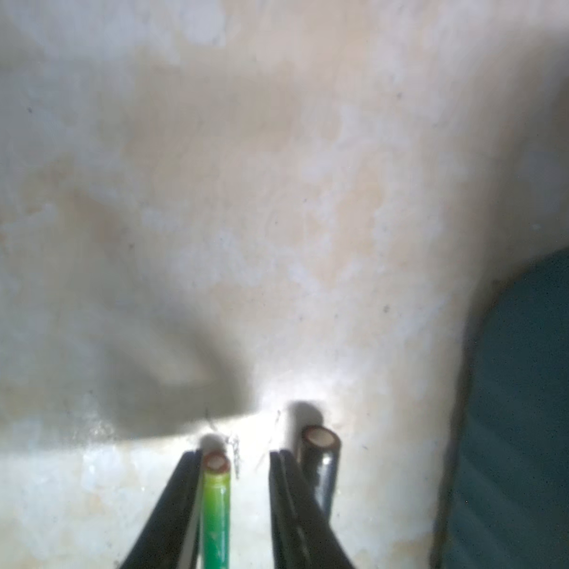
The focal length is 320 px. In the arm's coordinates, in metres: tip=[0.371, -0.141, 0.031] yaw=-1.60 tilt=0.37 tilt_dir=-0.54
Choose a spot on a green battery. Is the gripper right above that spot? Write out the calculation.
Green battery: at (217, 502)
Spot straight below the gripper: (236, 434)
Gap right in the picture ~ -0.008 m
Gap up in the picture ~ -0.016 m
Picture right, in the arm's axes = (cos(yaw), sin(yaw)) = (cos(-1.60), sin(-1.60)) = (-0.029, -1.000)
Picture up, in the arm's axes = (-sin(yaw), cos(yaw)) = (1.000, -0.029)
Move = gap right * picture right + gap up * picture up = -0.008 * (-0.029, -1.000) + (-0.016) * (1.000, -0.029) = (-0.016, 0.008) m
Goal = tip + move = (0.371, -0.141) + (-0.016, 0.008) = (0.355, -0.133) m
Length of the move = sqrt((-0.016)**2 + 0.008**2) = 0.018 m
Lined up (within 0.02 m)? 0.018 < 0.02, so yes
